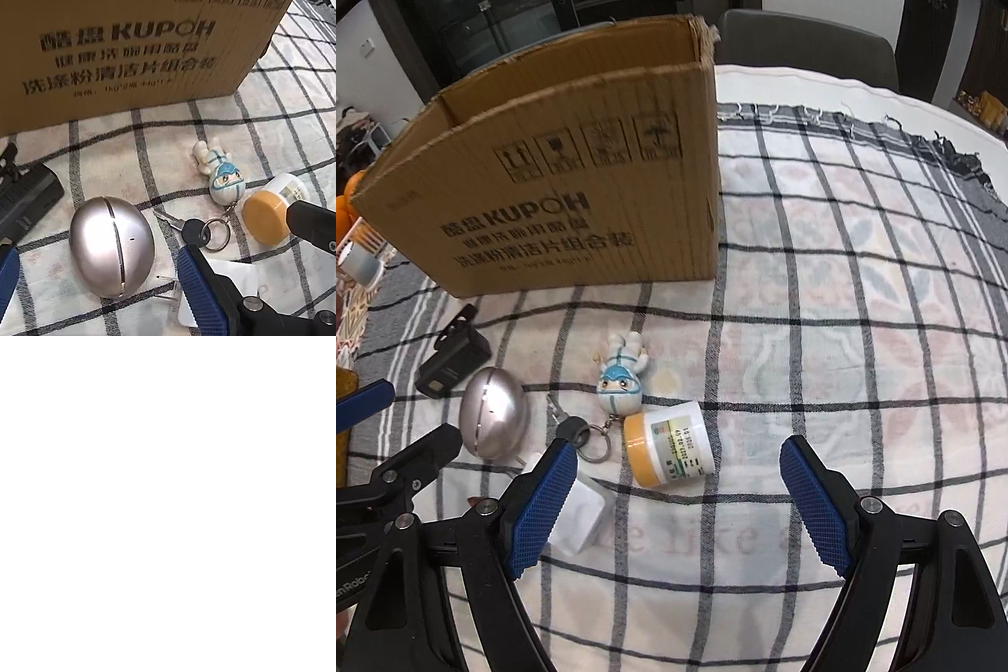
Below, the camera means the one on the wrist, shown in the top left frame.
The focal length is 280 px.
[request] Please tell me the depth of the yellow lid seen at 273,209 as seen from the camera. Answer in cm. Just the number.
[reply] 17.8
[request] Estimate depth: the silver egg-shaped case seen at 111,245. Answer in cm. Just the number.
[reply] 15.2
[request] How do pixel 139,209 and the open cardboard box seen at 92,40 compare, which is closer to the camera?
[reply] open cardboard box seen at 92,40
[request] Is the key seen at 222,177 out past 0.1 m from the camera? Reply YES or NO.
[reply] YES
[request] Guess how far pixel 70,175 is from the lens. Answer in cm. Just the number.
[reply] 19.1
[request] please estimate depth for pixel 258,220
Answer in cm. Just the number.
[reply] 19.3
